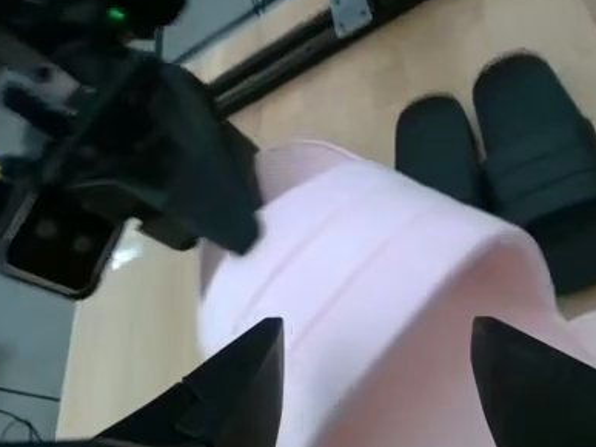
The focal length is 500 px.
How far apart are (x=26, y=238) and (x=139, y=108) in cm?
7.6

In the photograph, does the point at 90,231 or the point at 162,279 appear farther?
the point at 162,279

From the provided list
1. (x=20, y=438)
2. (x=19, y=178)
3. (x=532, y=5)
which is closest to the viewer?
(x=19, y=178)

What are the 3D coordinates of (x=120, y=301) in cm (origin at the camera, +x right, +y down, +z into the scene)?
(-16.5, 7.4, 47.7)

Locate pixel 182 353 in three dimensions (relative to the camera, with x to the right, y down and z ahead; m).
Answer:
(-0.090, 0.103, 0.396)

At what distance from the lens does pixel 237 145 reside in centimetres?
18.3

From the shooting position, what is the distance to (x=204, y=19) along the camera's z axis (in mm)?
2811

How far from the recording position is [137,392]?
0.405 metres

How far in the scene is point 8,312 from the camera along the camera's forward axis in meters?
2.670

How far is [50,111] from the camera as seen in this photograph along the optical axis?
180 millimetres

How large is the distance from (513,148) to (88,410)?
42.1 centimetres

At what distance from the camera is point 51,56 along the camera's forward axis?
169 mm

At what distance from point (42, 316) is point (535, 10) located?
2.539m

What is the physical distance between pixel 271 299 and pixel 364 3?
1.997 ft

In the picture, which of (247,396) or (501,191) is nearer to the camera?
(247,396)

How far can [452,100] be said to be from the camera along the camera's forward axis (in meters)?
0.488

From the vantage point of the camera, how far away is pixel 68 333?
2275mm

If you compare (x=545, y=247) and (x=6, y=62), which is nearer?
(x=6, y=62)

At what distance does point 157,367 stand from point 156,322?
42 millimetres

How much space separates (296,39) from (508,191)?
17.79 inches

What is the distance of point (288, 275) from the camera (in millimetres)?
142

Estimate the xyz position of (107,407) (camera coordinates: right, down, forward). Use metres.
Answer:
(-0.159, 0.155, 0.421)

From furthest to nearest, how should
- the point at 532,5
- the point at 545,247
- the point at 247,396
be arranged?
the point at 532,5
the point at 545,247
the point at 247,396
